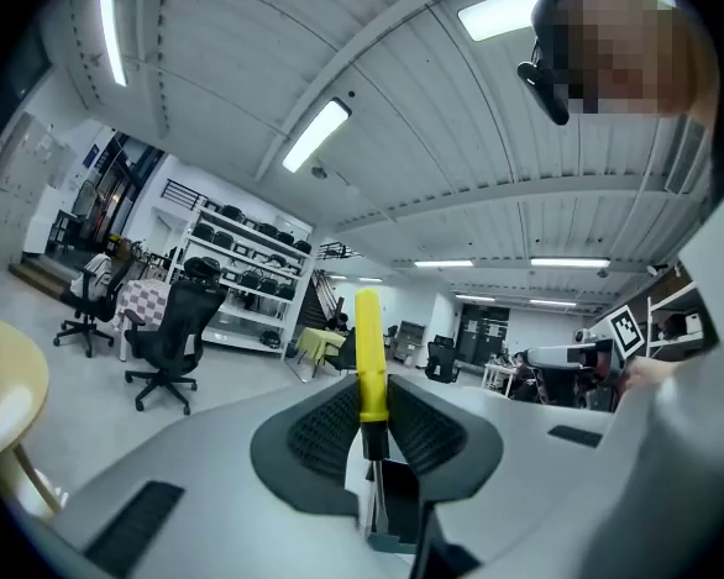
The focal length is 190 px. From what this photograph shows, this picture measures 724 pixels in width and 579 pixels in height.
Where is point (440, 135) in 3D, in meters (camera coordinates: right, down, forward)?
(0.754, -1.516, 1.421)

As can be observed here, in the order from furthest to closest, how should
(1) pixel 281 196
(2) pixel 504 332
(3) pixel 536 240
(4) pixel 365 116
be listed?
(2) pixel 504 332 → (1) pixel 281 196 → (3) pixel 536 240 → (4) pixel 365 116

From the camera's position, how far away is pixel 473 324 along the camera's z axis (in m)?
4.822

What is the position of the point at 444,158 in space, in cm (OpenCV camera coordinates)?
(89.1, -144.2, 168.7)

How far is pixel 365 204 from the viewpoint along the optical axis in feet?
10.050

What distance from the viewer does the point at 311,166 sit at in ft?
7.856

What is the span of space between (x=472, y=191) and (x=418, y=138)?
0.960m

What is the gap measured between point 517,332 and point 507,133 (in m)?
4.930

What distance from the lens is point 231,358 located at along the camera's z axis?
2.329 meters

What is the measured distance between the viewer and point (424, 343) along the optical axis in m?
4.702

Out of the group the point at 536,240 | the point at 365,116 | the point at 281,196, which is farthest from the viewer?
the point at 281,196

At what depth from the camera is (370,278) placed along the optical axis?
5.238 meters

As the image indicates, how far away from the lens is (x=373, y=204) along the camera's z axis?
2.648 m

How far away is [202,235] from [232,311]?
1230 millimetres

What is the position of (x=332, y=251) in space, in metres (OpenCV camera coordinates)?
(-0.882, -1.156, 5.558)

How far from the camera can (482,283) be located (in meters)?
4.624

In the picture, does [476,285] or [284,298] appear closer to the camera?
[284,298]

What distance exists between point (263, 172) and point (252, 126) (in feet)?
2.419

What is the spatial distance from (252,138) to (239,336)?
311.5 cm

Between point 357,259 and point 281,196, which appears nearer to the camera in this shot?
point 281,196

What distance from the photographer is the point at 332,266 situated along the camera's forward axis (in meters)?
5.455

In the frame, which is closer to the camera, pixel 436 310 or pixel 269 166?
pixel 269 166

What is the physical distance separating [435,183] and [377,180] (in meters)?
0.805
